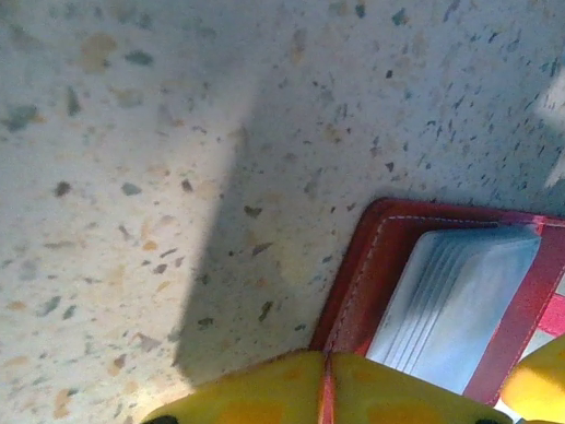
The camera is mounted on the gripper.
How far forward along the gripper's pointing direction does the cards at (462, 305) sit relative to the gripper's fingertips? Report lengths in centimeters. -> 2.4
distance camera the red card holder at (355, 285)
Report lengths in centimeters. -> 8.7
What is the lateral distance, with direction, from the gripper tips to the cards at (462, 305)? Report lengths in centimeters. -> 3.6 to the right
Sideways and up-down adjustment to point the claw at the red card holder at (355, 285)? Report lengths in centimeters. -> 0.6 to the right; 2.1 up
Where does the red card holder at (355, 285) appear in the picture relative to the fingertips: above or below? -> above
